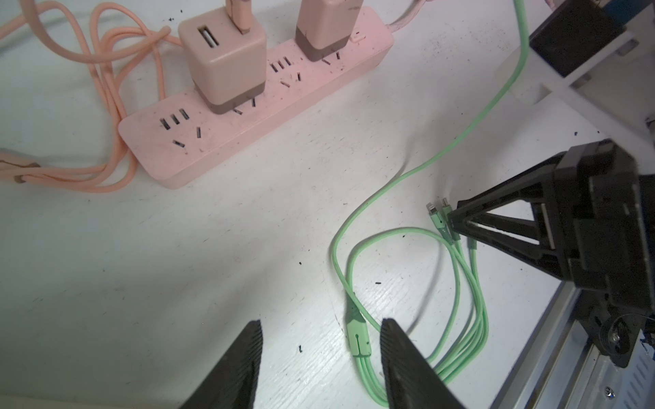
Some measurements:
As far as I can tell, point x=434, y=161 is two hundred thirty-four millimetres from the camera.
Point x=388, y=122 sits two hundred twenty-eight millimetres from the camera.
Of point x=332, y=361 and point x=477, y=314, the one sitting further away is point x=477, y=314.
The z-distance from the camera to point x=168, y=235 is one hundred fifty-six millimetres.
The distance separating point x=168, y=235 and point x=388, y=122 is roughly two hundred seven millimetres.
